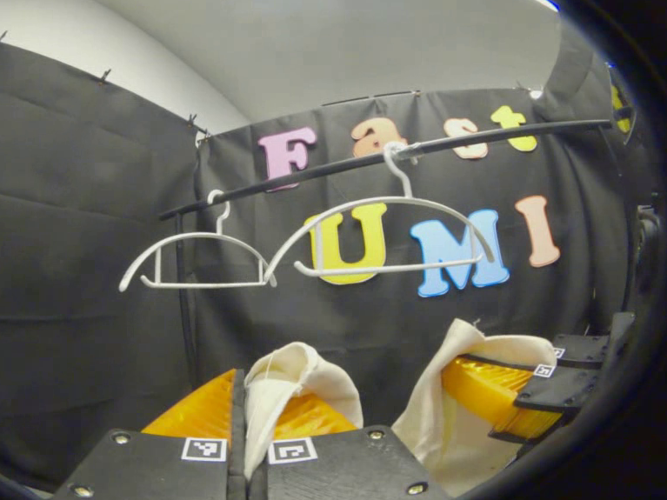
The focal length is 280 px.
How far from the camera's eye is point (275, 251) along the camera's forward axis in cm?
109.7

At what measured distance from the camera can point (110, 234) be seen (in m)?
0.702

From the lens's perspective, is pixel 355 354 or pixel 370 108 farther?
pixel 370 108

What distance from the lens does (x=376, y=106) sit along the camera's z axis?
1202 millimetres

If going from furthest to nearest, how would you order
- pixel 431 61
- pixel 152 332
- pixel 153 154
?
pixel 431 61, pixel 153 154, pixel 152 332

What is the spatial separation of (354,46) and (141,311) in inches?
116.32

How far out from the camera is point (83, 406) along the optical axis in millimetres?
443

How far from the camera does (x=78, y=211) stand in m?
0.586

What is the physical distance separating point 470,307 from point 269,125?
1.314 metres

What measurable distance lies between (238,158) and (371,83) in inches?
88.83

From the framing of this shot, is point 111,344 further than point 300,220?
No

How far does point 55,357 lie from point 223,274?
2.346 feet

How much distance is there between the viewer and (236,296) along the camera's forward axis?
0.965 m

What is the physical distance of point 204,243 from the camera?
105.3cm

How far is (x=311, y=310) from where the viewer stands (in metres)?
0.953

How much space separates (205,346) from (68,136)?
1046 mm

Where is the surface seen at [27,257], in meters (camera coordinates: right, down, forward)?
(-0.780, 0.050, 0.390)

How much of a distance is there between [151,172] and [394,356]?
1.267 meters

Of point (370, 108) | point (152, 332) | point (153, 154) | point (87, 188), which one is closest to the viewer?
point (87, 188)

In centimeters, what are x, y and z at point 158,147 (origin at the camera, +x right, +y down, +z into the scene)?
(-79.3, -55.4, 102.6)

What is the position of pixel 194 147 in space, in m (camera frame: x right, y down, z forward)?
(-0.750, -0.660, 1.309)

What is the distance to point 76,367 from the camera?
0.472 metres

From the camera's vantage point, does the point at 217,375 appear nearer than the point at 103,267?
No
